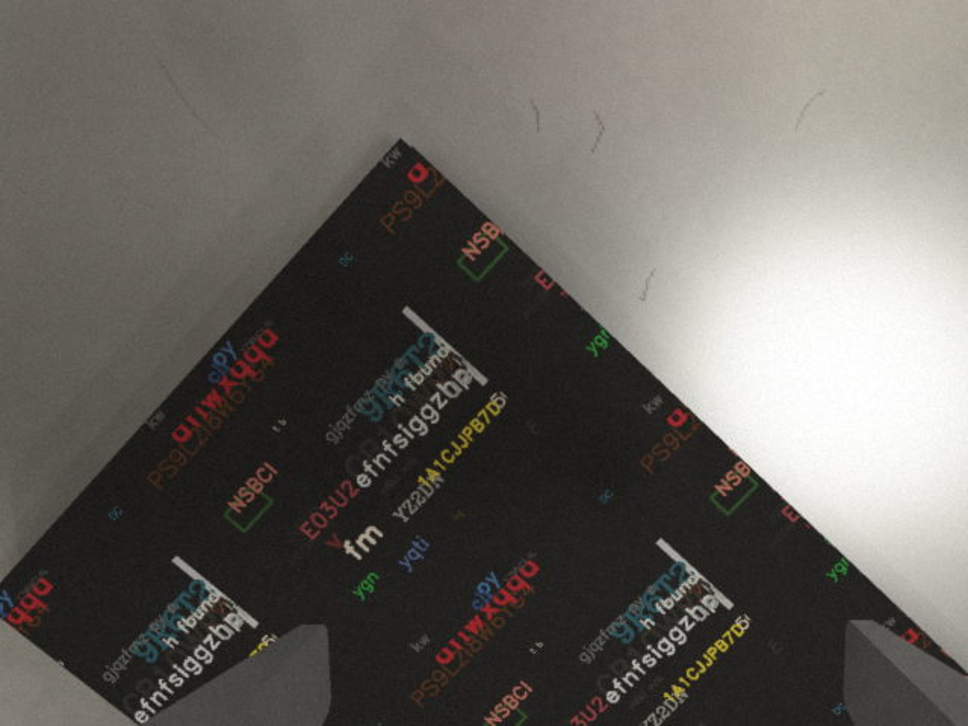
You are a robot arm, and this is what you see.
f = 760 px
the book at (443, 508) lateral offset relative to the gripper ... left by 3.6 cm
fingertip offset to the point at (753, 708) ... right by 4.4 cm; down by 5.4 cm; forward by 7.3 cm
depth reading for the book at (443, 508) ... 19.1 cm
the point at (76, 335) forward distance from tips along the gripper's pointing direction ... 8.3 cm
